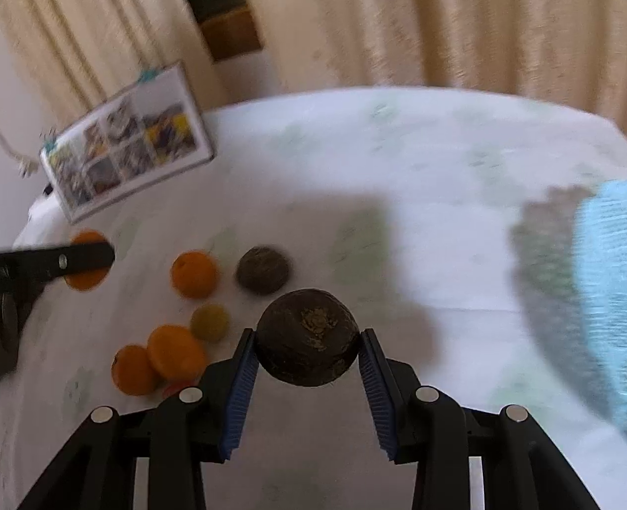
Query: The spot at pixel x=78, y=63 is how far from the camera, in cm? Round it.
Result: Its depth is about 50 cm.
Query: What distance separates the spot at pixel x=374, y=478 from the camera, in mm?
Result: 128 mm or so.
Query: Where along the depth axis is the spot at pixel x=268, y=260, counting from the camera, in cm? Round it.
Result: It's about 22 cm away.
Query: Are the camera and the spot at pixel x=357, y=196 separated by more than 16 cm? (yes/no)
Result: yes
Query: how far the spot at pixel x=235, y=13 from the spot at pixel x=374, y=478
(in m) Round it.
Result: Somewhere around 0.80 m.
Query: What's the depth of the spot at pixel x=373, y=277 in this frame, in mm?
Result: The camera is 209 mm from the spot at pixel x=373, y=277.
